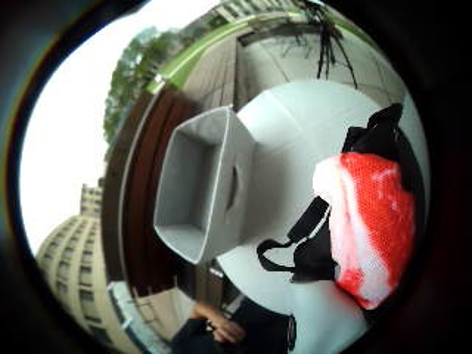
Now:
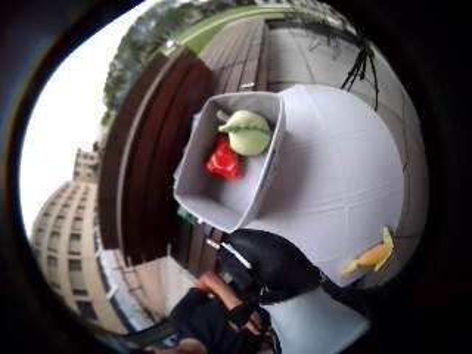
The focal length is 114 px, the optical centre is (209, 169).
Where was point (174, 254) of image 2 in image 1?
[181, 285]
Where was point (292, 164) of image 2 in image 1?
[270, 177]
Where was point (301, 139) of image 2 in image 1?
[275, 146]
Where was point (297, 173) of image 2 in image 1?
[277, 186]
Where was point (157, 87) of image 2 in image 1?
[145, 124]
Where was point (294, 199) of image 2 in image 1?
[279, 217]
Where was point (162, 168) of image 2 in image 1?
hidden
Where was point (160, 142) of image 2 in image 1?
[153, 175]
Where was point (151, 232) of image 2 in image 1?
[154, 265]
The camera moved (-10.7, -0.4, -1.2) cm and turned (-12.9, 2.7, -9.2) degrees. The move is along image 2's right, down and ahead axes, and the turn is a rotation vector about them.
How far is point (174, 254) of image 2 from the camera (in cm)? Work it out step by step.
Same point in image 1: (181, 285)
Lens distortion: too large to triangulate
Depth ≈ 92.4 cm
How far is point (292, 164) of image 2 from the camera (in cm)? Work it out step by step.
Same point in image 1: (270, 177)
Lens distortion: too large to triangulate
Depth ≈ 30.5 cm
